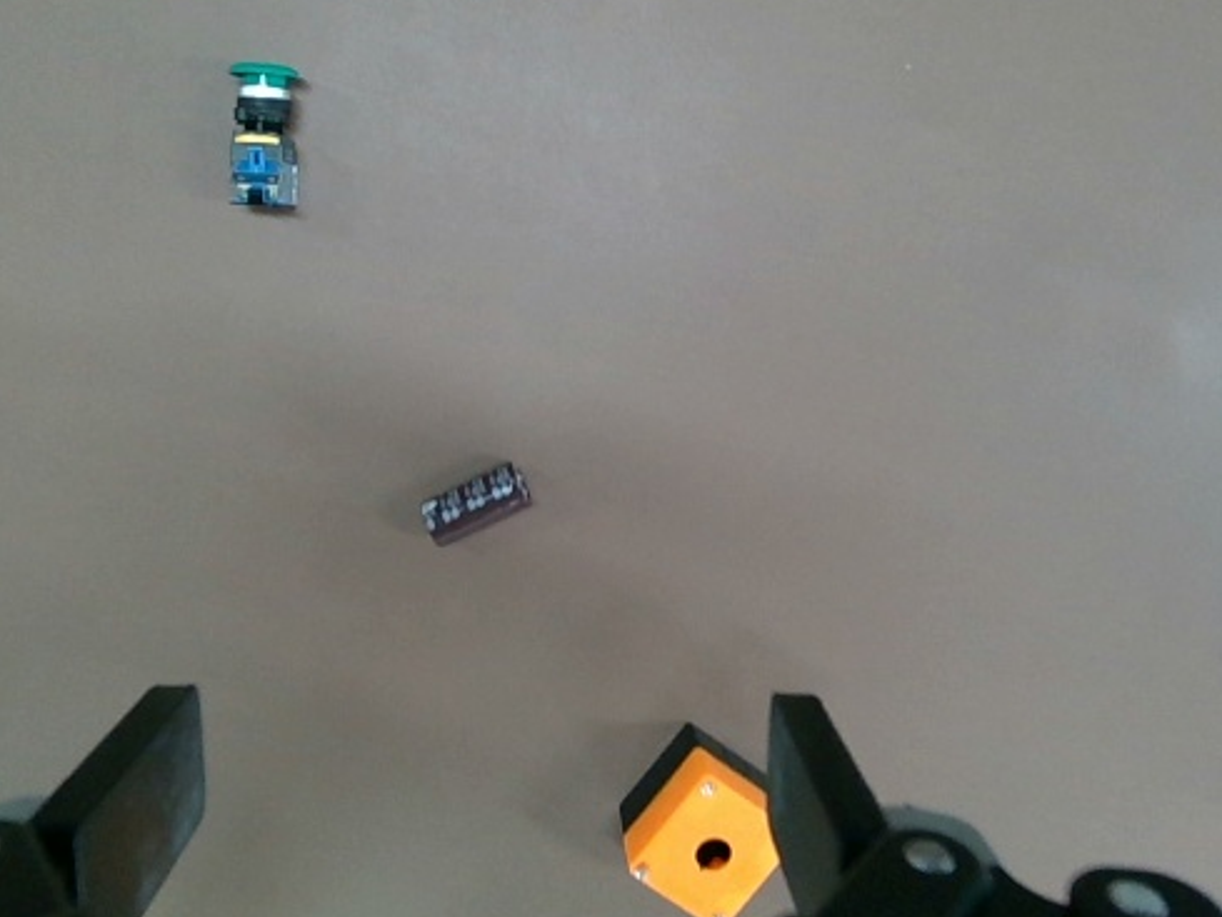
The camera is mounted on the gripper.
width of the orange box in scene:
9 centimeters
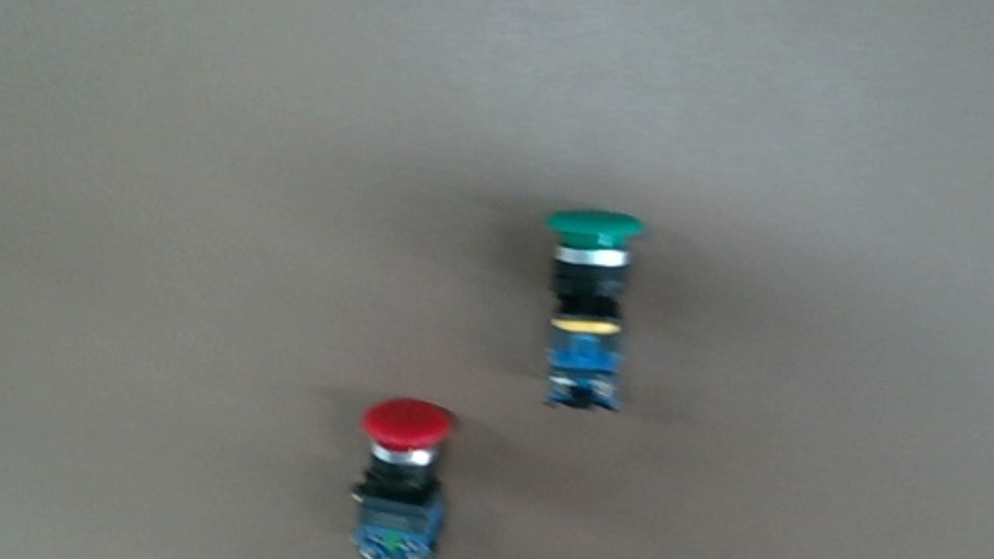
width of the red button in scene:
4 centimeters
